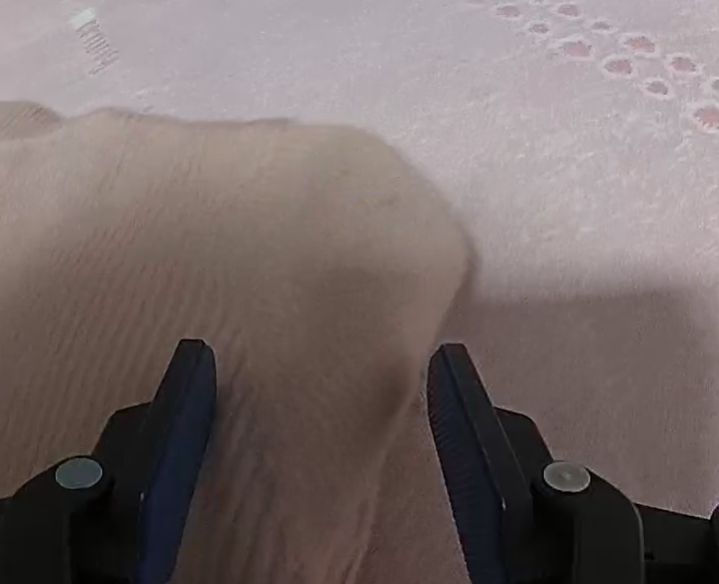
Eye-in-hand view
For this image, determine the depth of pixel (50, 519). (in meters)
That's 0.068 meters.
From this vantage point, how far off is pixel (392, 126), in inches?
It's 10.3 inches away.
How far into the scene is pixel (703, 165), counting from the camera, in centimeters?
Pixel (703, 165) sits about 21.5 centimeters away.
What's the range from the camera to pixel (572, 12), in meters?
Maybe 0.293 meters.
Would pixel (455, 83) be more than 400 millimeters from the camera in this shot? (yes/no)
No.
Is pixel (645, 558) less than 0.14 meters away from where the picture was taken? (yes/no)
Yes.
